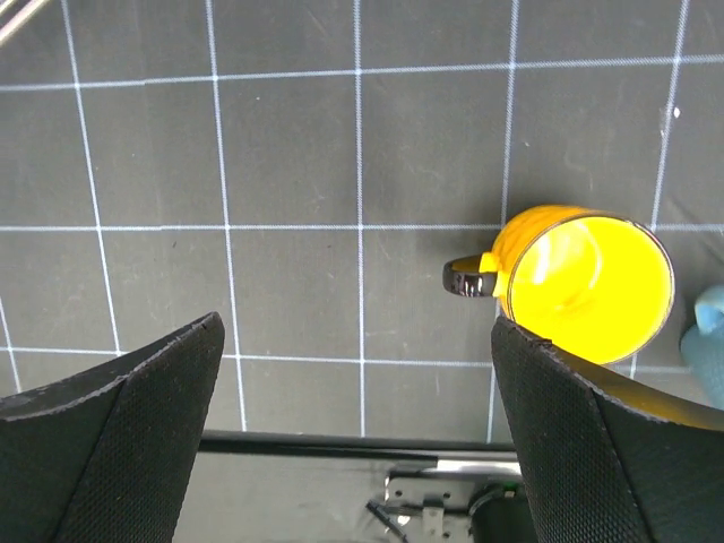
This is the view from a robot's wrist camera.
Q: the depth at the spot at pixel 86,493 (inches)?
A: 3.0
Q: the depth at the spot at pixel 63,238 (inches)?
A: 14.2
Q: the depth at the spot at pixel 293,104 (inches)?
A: 12.5
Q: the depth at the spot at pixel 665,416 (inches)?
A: 2.7
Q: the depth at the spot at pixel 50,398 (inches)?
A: 3.0
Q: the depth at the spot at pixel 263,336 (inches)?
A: 14.3
